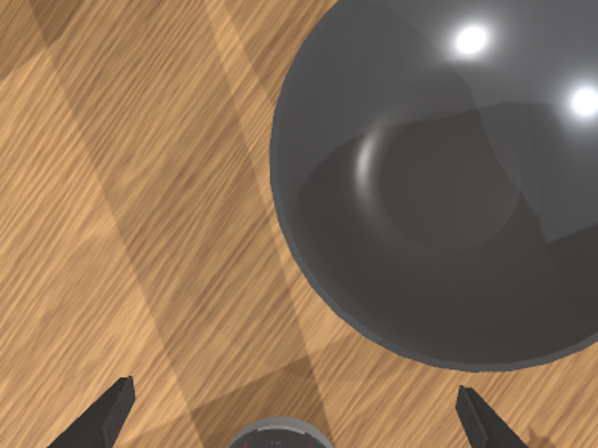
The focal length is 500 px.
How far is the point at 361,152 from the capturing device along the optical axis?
23.6 cm

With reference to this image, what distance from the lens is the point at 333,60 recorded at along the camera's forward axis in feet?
0.693

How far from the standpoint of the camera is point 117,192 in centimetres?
24.5

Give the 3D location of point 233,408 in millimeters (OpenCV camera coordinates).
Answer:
(-32, 90, 232)

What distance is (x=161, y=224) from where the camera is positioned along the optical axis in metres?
0.243

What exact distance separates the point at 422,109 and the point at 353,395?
5.45 inches

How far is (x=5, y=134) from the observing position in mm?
251

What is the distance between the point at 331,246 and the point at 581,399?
0.461 feet

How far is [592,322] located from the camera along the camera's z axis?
0.185 metres

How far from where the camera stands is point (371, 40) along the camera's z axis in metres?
0.218

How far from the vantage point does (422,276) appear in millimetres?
227

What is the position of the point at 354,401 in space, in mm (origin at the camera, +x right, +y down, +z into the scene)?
(27, 85, 230)
